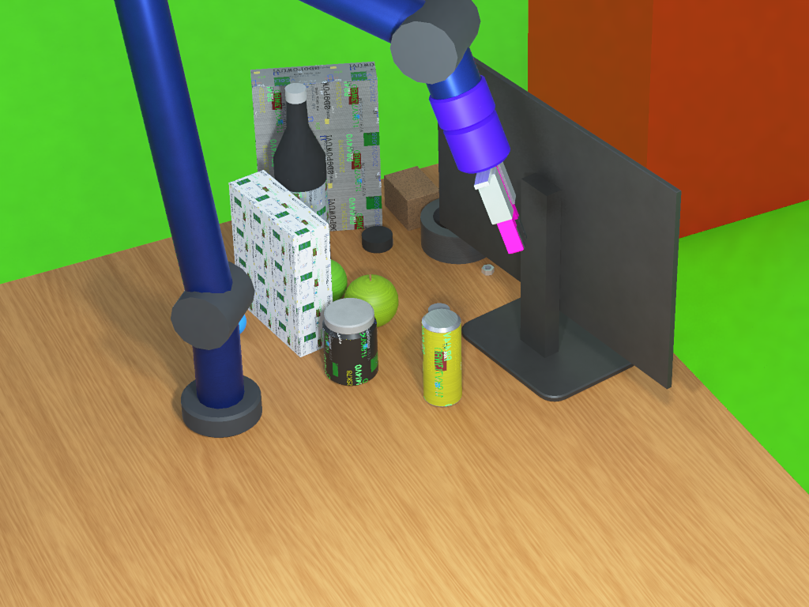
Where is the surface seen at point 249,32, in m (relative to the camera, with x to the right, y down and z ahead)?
(-0.367, -0.641, 5.773)

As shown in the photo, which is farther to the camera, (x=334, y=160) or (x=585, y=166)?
(x=334, y=160)

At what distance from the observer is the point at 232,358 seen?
3.26 metres

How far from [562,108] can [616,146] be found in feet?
0.77

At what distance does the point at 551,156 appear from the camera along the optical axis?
10.705 ft

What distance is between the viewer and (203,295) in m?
3.18

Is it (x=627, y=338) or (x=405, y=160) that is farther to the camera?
(x=405, y=160)

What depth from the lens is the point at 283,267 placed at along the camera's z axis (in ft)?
11.12

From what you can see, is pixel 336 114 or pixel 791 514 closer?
pixel 791 514

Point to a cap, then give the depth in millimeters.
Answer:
(377, 239), 3650 millimeters

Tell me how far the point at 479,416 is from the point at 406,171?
54.8 cm

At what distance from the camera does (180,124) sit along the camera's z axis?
10.040 feet

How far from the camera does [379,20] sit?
287.7 centimetres

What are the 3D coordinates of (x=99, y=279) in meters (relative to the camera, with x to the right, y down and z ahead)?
(-0.452, -0.036, 3.616)

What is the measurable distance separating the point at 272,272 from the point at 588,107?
1757 millimetres

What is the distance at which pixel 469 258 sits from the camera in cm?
362.3

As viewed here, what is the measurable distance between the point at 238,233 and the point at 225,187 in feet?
5.78

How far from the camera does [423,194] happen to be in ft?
12.08
